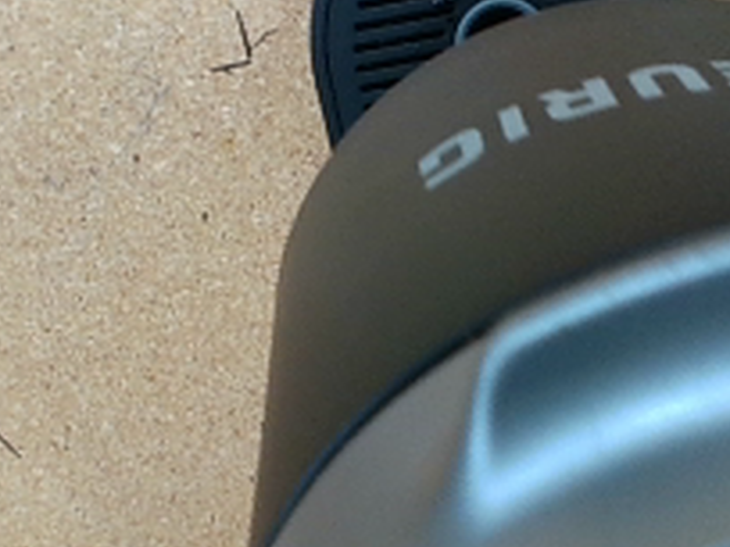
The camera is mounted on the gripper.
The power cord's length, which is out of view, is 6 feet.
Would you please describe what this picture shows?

The picture shows part of a dark Keurig coffee maker with a shiny silver section and a black slatted drip tray, resting on a tan speckled surface with a few dark marks.

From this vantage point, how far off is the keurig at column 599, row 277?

about 10 cm

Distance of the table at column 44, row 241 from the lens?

about 40 cm

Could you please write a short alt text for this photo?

A close-up from above of a Keurig machine on a speckled tan surface.

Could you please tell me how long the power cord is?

6 feet

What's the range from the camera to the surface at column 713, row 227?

about 10 cm

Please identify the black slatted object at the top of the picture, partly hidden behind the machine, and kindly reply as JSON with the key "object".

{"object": "drip tray"}

